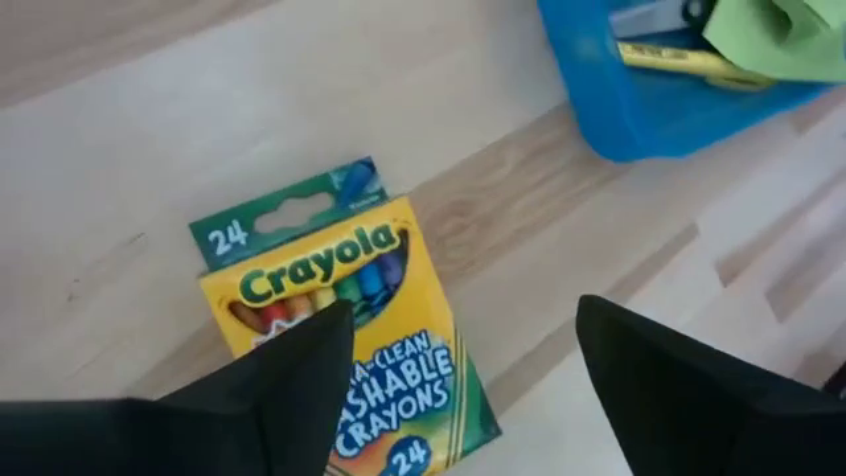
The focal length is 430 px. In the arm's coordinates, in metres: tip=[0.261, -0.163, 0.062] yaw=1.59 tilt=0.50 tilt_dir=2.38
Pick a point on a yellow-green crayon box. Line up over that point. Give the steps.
Yellow-green crayon box: pixel (381, 355)
Where the gripper would land: (410, 297)
Gap right in the image ≈ -0.010 m
Gap up in the image ≈ -0.019 m
Image right, in the arm's axes = (cos(yaw), sin(yaw)) = (cos(1.59), sin(1.59)) = (-0.019, 1.000)
Image up, in the arm's axes = (-sin(yaw), cos(yaw)) = (-1.000, -0.019)
Move = gap right × image right + gap up × image up = -0.010 × (-0.019, 1.000) + (-0.019) × (-1.000, -0.019) = (0.019, -0.010) m
Target = tip + move = (0.261, -0.163) + (0.019, -0.010) = (0.280, -0.173) m
Length of the move = √(0.019² + (-0.010)²) = 0.021 m
Lined up to begin with (within 0.02 m)? 0.021 ≥ 0.02, so no
